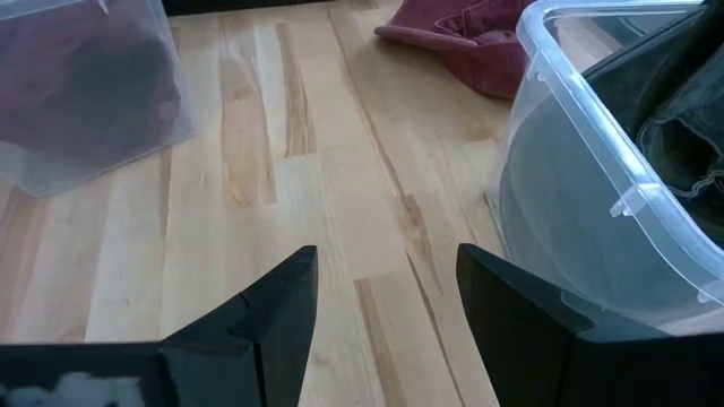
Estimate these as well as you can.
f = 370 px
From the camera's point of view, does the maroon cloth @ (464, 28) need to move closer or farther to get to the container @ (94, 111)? Closer
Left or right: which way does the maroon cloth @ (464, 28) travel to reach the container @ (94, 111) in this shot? Left
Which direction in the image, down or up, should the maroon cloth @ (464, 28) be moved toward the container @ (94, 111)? Down
